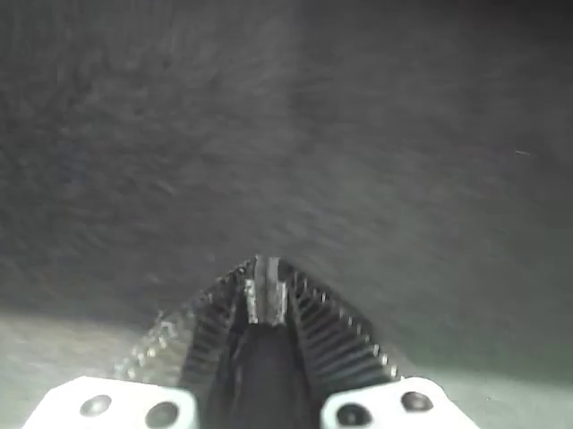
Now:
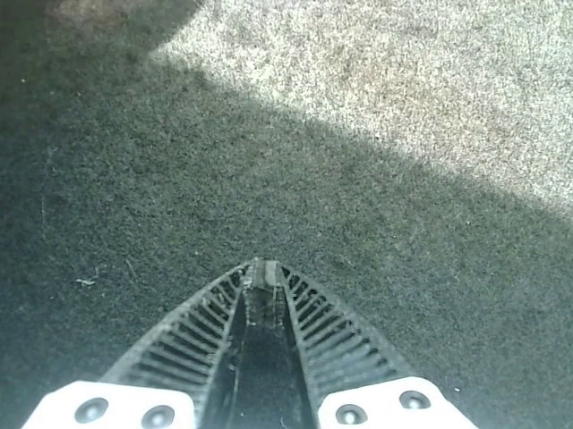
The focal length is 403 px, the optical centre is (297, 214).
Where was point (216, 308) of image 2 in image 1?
on the gripper
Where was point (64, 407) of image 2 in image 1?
on the gripper
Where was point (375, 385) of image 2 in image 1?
on the gripper
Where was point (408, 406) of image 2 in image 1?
on the gripper
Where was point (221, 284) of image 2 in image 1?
on the gripper
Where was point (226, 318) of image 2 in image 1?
on the gripper
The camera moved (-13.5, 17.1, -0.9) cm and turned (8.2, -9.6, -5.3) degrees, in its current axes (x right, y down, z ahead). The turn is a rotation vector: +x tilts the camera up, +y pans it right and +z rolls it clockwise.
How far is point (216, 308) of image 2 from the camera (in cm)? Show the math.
Same point in image 1: it moves with the camera, so can't triangulate
Depth ≈ 10.6 cm
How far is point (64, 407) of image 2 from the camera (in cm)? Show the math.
Same point in image 1: it moves with the camera, so can't triangulate
Depth ≈ 7.0 cm
